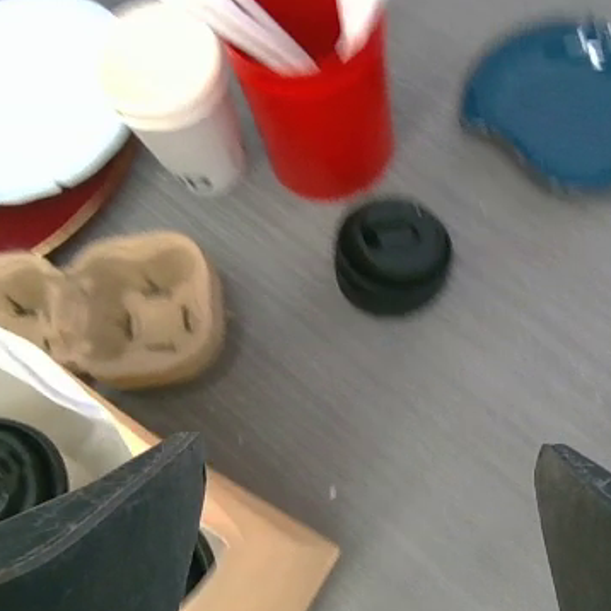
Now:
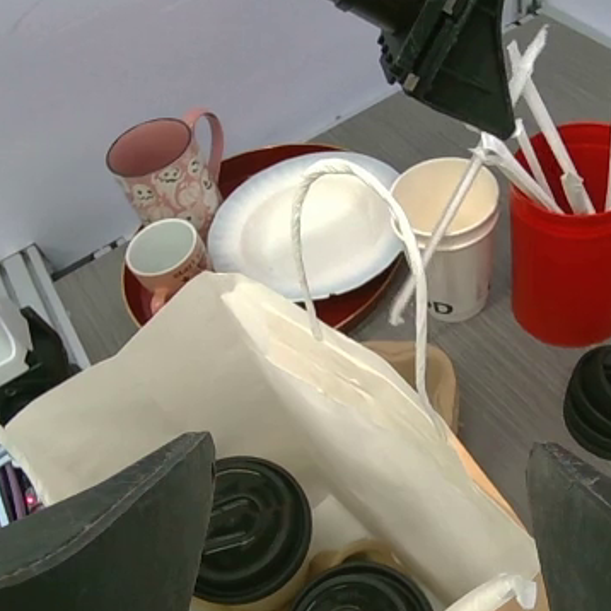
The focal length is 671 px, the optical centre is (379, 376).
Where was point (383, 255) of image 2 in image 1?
[112, 126]
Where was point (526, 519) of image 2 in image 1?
[313, 395]
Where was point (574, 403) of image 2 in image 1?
[341, 269]
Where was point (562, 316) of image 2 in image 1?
[317, 174]
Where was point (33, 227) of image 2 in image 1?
out of view
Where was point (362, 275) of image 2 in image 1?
[92, 164]
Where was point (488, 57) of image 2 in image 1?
moved
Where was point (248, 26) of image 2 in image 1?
out of view
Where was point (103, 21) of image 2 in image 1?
out of view
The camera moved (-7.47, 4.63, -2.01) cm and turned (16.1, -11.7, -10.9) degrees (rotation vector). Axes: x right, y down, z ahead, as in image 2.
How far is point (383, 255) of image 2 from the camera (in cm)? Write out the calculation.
Same point in image 1: (112, 126)
Lens distortion: small
Without the rotation = (112, 126) rotated by (-16.1, 11.7, 10.9) degrees = (301, 304)
Shift in x = 301 - 383 = -82 px
Pixels from centre = 301 - 379 = -78 px
Depth = (focal length * move right - pixels from centre * move ahead) / shift = (671 * (-7.47) - (-78) * (-2.01)) / (-82) = (-5012.37 - 156.78) / (-82) = -5169.15 / (-82) = 63.0 cm
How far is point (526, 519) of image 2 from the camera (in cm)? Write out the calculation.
Same point in image 1: (313, 395)
Lens distortion: small
Without the rotation = (313, 395) rotated by (-16.1, 11.7, 10.9) degrees = (429, 590)
Shift in x = 429 - 526 = -97 px
Pixels from centre = 429 - 379 = 50 px
Depth = (focal length * move right - pixels from centre * move ahead) / shift = (671 * (-7.47) - 50 * (-2.01)) / (-97) = (-5012.37 - (-100.5)) / (-97) = -4911.87 / (-97) = 50.6 cm
